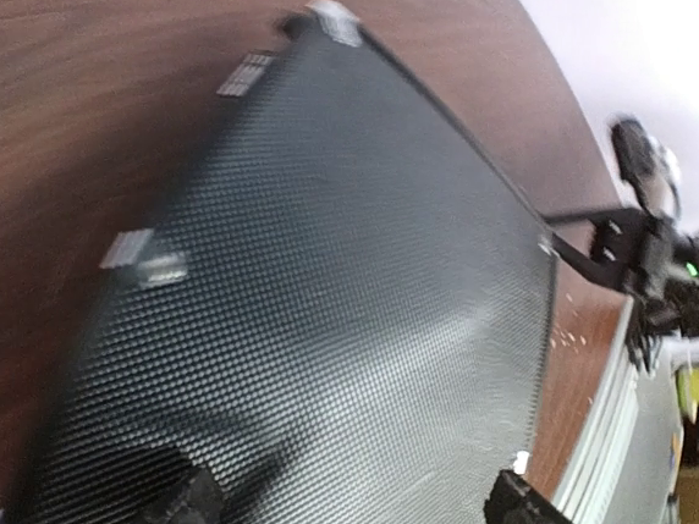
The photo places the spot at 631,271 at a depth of 25.9 cm.
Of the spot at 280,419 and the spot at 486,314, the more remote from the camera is the spot at 486,314.
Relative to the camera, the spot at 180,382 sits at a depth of 9.5 cm.
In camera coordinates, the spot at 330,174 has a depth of 14.0 cm.
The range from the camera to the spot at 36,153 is 13.2 cm.
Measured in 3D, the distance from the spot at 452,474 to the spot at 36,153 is 21.4 cm.
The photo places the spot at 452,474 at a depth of 14.5 cm.
